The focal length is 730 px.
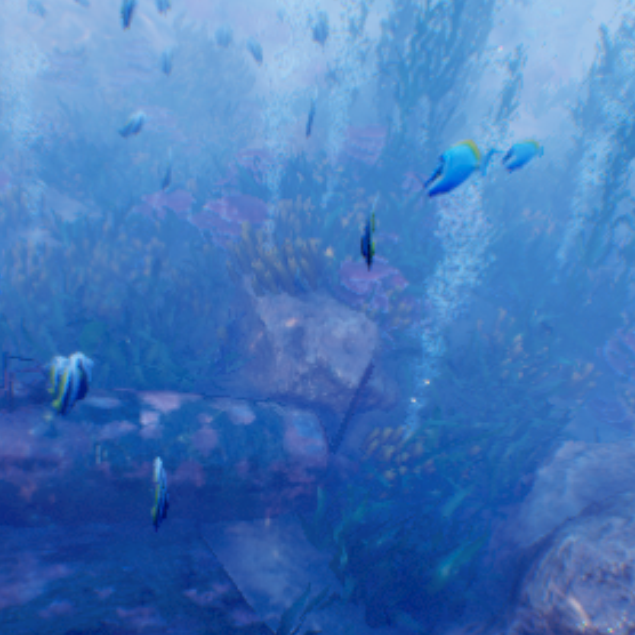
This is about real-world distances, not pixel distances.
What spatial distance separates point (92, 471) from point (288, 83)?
2151 cm

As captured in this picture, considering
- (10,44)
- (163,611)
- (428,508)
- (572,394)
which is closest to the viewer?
(163,611)

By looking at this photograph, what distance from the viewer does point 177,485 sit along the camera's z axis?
25.5 feet

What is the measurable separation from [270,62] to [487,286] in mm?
16322

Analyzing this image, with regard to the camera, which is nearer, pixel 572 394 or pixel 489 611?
pixel 489 611

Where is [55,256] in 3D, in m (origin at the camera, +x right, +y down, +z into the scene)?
(-4.61, -0.98, 12.83)

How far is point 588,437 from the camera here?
1211 cm

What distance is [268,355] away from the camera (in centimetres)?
1065

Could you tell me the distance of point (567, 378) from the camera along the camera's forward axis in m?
12.3

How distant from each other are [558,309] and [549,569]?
780 centimetres

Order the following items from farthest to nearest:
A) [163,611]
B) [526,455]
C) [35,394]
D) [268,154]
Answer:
1. [268,154]
2. [526,455]
3. [35,394]
4. [163,611]

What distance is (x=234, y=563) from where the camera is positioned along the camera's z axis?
7.69 meters

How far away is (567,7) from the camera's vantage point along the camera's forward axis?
1327 inches

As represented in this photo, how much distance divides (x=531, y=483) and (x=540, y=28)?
88.2ft

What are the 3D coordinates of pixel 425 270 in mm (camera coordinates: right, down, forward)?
(1867, -713, 13196)

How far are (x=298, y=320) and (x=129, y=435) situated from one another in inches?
147

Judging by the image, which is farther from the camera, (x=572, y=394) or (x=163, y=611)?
(x=572, y=394)

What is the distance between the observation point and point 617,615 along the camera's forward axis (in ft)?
20.0

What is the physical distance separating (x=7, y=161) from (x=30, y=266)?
4.59 metres

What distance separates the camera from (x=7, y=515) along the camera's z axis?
23.4ft

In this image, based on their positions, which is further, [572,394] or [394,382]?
[572,394]

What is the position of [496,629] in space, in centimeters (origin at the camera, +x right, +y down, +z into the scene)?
(171, 300, 673)

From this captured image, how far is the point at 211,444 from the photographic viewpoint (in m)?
7.95
